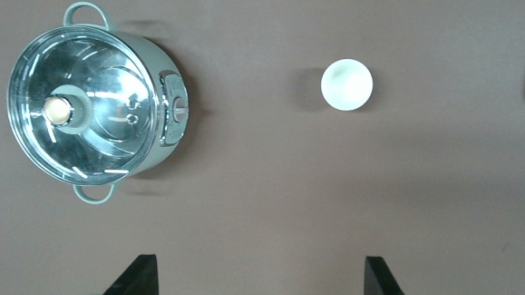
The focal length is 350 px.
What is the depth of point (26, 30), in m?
0.654
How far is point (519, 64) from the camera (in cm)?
58.1
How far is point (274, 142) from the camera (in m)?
0.642
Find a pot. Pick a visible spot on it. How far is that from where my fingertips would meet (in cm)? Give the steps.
Where the fingertips would meet: pixel (261, 275), depth ≈ 16.4 cm
Pot: pixel (128, 118), depth ≈ 57.5 cm
Ahead = object depth - fingertip depth = 57.5 - 16.4 = 41.1 cm
Right of the fingertips ≈ -24.4 cm
Down from the fingertips ≈ -10.2 cm
Straight-line distance = √(ahead² + right² + down²) = √(41.1² + (-24.4)² + (-10.2)²) = 48.9 cm
